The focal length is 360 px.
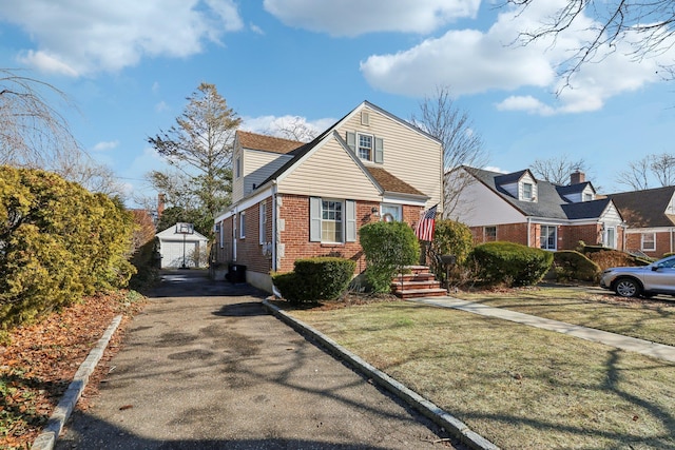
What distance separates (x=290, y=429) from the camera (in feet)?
11.0

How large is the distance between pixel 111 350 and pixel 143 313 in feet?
10.9

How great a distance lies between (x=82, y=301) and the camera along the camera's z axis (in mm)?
8289

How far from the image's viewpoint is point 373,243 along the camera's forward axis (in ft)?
35.1

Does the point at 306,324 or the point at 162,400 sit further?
the point at 306,324

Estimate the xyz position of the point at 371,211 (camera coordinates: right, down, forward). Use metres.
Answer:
(1.25, -0.50, 12.98)

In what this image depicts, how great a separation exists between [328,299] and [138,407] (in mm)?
5835

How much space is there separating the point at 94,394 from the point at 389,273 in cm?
810

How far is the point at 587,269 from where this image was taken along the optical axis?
16.4 metres

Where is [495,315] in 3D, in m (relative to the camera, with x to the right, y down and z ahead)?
(3.68, 2.12, 8.34)

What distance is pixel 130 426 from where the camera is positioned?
11.3ft

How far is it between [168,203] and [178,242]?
3.84m

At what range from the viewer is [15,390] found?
12.3 feet

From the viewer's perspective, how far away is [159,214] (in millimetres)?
35312

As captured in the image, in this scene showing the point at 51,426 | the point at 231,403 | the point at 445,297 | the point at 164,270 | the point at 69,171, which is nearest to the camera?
the point at 51,426

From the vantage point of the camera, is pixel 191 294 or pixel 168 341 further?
pixel 191 294

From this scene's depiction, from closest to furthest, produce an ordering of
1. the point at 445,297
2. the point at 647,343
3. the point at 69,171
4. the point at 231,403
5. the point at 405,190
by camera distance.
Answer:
1. the point at 231,403
2. the point at 647,343
3. the point at 69,171
4. the point at 445,297
5. the point at 405,190

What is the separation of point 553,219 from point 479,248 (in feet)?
47.1

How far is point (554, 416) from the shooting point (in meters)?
3.44

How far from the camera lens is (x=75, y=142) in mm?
5566

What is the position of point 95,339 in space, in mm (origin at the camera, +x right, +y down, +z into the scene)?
(-4046, 1922, 5973)

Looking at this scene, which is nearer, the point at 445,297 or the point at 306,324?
the point at 306,324

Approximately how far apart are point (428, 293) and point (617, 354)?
236 inches
